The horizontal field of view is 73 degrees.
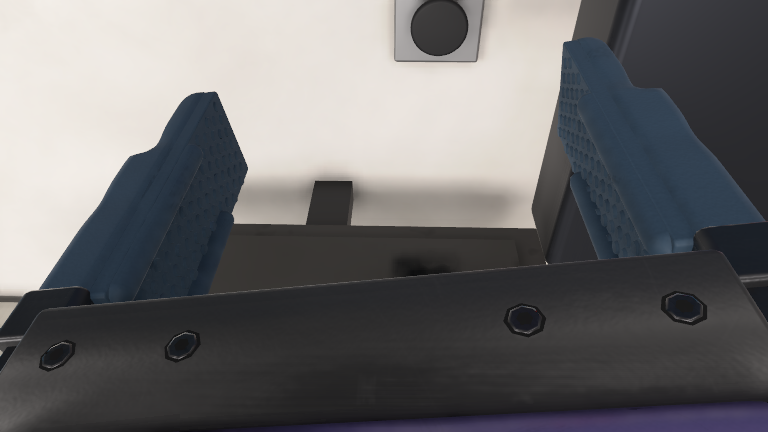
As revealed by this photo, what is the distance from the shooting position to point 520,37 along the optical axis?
666mm

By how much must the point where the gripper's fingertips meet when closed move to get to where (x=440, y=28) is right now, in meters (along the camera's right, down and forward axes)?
(0.066, -0.195, 0.475)

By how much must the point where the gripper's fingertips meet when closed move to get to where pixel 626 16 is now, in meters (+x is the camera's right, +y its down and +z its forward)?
(0.084, -0.040, 0.033)

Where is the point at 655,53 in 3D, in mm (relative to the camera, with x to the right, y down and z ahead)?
(100, -60, 191)

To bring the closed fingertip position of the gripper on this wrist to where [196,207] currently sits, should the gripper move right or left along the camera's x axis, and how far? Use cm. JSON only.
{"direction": "left", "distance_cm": 4.8}

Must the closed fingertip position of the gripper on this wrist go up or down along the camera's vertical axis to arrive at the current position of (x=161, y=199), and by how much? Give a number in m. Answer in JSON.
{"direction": "down", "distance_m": 0.027}

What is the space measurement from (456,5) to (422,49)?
6.5 cm

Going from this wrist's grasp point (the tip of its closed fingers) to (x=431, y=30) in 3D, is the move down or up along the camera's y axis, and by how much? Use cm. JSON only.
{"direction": "up", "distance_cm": 19.4}

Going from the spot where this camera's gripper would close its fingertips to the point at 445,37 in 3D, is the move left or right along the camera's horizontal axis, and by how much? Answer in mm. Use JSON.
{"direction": "right", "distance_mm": 73}

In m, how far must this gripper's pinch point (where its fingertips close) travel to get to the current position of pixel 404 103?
0.598

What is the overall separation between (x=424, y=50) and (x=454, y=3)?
2.57 inches

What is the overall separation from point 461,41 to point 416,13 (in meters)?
0.065

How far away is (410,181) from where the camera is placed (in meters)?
0.826

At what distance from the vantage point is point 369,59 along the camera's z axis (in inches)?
27.24

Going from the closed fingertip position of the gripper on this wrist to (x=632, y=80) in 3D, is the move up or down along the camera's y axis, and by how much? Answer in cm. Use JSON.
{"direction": "up", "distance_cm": 2.1}

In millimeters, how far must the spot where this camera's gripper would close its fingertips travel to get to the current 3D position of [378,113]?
607

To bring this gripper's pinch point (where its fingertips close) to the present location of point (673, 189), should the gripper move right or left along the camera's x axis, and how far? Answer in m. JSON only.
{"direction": "right", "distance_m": 0.047}

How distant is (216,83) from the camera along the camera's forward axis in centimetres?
72.2

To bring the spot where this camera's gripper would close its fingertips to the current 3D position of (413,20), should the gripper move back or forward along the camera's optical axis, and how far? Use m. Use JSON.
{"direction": "forward", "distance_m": 0.470}

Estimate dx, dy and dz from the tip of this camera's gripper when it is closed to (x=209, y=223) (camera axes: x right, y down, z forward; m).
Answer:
(-0.047, 0.032, -0.016)
